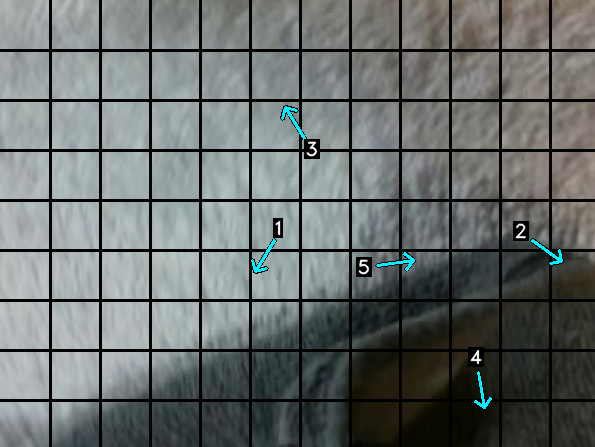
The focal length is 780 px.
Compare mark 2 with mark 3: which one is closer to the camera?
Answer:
mark 2
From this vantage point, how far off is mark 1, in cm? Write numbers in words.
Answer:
fifteen centimetres
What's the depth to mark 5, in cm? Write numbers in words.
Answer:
fourteen centimetres
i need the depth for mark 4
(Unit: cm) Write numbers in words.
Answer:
thirteen centimetres
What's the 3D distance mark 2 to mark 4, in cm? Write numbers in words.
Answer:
three centimetres
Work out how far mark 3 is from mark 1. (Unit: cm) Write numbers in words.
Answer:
four centimetres
